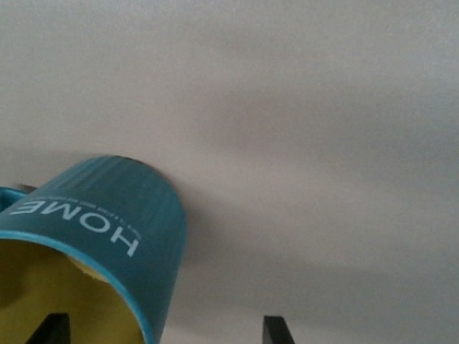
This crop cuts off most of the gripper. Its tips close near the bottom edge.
Looking down from my wrist, is the cup seen at (103, 225) off to my left? yes
What is the up/down distance the TCP must travel in the tool frame to align with the cup seen at (103, 225) in millimetres? Count down as positive. -46
How far does the camera sit from the cup seen at (103, 225) in millimetres? 141
